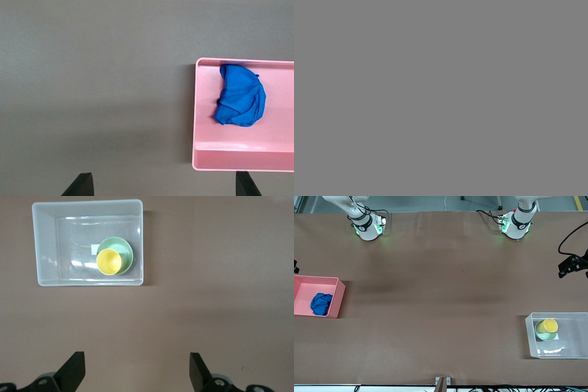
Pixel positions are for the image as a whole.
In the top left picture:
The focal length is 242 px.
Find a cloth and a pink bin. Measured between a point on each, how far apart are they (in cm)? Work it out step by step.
Cloth: pixel (241, 95), depth ≈ 57.4 cm
Pink bin: pixel (267, 160), depth ≈ 57.6 cm
Gap in the image plane ≈ 16.8 cm
Depth gap = 57.6 - 57.4 = 0.2 cm
Distance = √(gap in the image plane² + depth gap²) = √(16.8² + 0.2²) = 16.8 cm
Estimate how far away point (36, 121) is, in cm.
60.8
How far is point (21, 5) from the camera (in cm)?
58.3
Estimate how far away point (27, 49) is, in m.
0.59
